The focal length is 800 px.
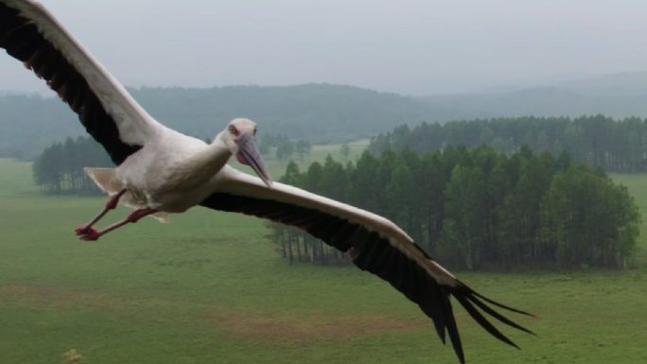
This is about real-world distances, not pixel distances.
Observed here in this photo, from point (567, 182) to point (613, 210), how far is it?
4.89 m

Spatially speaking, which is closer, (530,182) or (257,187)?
(257,187)

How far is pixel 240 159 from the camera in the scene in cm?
1084

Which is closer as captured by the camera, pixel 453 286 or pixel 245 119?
pixel 245 119

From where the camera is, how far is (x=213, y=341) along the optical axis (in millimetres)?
58406

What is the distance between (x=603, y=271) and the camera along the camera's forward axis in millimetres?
71812

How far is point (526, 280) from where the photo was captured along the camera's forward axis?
2773 inches

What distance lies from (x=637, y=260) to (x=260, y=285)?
1379 inches

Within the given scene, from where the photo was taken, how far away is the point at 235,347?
56.8 metres

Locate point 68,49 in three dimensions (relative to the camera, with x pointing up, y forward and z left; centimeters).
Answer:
(206, 1240, 396)

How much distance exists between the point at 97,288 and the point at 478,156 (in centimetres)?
3888

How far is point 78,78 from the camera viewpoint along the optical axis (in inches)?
515

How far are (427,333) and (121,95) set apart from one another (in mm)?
47795

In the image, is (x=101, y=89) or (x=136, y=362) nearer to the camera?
(x=101, y=89)

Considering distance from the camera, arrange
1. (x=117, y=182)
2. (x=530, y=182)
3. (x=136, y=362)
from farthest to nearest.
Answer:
(x=530, y=182)
(x=136, y=362)
(x=117, y=182)

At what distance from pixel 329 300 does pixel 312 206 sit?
5261 cm

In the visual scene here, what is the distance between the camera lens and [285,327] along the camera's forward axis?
60812mm

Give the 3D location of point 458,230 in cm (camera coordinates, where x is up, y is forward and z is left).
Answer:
(-458, 7569, -1279)

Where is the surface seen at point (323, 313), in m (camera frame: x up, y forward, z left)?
(-10.49, 63.66, 0.04)

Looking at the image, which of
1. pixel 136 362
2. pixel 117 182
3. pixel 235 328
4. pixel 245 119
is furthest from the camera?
pixel 235 328

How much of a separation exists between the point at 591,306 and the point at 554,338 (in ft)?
25.3

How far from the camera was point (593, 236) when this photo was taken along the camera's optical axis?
238 ft

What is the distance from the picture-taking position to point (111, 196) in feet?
46.0
